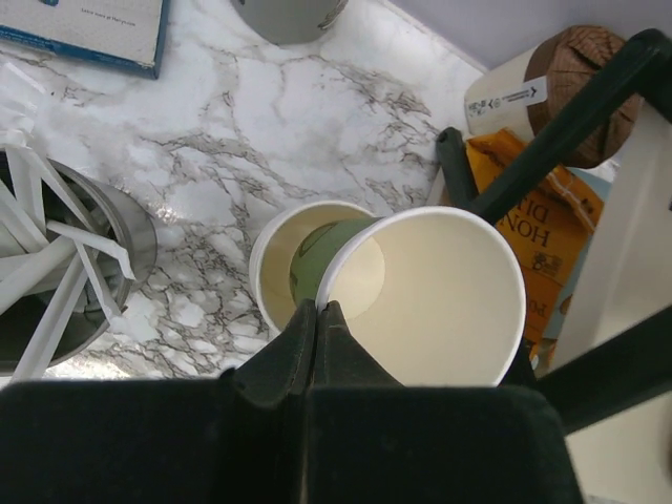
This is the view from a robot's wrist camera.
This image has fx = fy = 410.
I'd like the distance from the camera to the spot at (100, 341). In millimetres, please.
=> Somewhere near 342 mm.
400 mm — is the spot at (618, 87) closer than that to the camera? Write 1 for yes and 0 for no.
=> 1
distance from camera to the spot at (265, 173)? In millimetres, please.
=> Roughly 376 mm.
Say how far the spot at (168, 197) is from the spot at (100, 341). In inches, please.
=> The distance is about 5.3 in.
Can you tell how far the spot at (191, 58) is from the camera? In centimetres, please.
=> Approximately 34.9 cm.
